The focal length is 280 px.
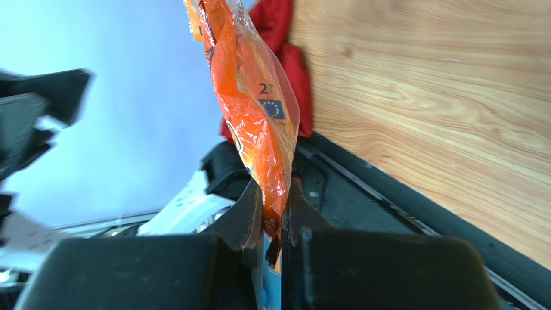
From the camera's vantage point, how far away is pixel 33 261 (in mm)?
379

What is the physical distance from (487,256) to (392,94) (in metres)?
0.159

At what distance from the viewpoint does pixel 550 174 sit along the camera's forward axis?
169mm

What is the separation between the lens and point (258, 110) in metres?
0.116

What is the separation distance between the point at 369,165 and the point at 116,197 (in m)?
0.638

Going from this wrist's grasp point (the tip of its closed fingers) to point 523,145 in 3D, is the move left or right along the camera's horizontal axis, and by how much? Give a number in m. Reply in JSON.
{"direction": "right", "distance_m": 0.165}

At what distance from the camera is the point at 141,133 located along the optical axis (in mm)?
665

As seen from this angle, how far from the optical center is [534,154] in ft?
0.574

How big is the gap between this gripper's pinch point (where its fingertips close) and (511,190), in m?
0.170

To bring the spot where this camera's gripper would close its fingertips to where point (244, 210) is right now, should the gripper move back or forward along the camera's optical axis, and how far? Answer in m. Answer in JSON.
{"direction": "back", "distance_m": 0.050}

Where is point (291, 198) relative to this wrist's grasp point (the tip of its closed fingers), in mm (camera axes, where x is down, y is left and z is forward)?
(1, -8, -37)

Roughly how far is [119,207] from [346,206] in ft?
1.991

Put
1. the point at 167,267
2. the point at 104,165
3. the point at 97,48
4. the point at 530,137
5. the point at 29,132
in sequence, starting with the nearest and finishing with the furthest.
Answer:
the point at 167,267, the point at 530,137, the point at 29,132, the point at 97,48, the point at 104,165

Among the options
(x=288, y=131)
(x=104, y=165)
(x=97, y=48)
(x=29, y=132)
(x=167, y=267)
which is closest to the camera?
(x=167, y=267)

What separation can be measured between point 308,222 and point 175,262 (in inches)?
2.42

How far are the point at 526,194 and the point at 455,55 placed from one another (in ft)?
0.366

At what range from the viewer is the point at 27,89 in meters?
0.291

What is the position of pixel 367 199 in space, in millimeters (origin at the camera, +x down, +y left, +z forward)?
(54, -112, 324)

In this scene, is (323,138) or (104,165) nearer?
(323,138)

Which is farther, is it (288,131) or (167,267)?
(288,131)

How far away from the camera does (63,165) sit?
62.6 centimetres

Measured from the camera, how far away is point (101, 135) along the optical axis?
2.078ft

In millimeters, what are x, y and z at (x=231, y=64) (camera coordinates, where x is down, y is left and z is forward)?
(-39, 18, 121)

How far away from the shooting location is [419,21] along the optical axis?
240 millimetres

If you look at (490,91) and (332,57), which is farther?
(332,57)

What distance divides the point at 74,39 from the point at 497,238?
2.366 feet

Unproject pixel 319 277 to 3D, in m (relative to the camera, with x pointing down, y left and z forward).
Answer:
(0.014, -0.005, 0.031)
